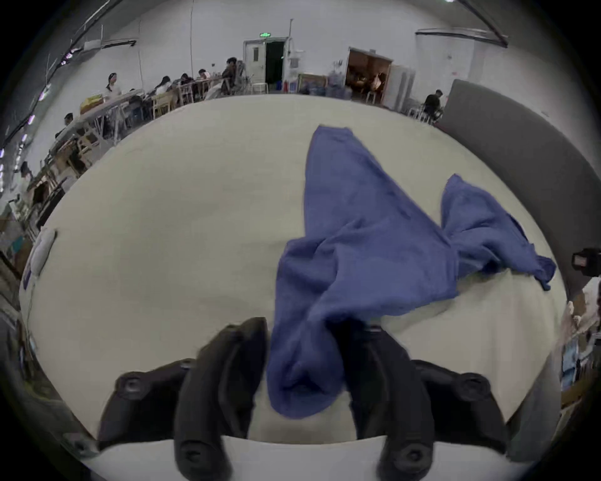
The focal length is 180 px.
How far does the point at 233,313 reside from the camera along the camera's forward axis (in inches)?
4.92

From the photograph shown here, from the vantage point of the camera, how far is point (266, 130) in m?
0.316

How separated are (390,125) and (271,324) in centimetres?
64.0

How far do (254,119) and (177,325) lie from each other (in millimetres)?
453

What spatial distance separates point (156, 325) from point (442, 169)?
21.31 inches

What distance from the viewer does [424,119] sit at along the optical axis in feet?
11.786

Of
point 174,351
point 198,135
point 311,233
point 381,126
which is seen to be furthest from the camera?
point 381,126

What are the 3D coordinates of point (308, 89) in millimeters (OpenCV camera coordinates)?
(232, -4840, 4351)

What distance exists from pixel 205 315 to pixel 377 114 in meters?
0.801

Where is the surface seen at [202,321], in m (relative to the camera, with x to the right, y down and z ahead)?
(-0.078, 0.063, 0.118)

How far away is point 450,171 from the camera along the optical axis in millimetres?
306

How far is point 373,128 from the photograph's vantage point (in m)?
0.392

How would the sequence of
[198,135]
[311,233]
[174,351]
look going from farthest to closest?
1. [198,135]
2. [311,233]
3. [174,351]

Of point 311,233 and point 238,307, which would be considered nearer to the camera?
point 238,307

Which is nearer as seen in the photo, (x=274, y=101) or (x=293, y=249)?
(x=293, y=249)

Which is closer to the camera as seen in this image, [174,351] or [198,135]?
[174,351]

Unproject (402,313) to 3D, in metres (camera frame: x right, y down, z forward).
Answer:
(0.099, 0.071, 0.147)

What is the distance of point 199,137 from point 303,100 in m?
0.491

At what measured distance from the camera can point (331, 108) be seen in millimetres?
501

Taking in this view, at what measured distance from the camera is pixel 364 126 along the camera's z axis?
39.4cm

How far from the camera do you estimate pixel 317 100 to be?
59.9cm

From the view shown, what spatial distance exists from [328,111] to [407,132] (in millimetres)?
261

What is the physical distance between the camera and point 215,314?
12.3cm
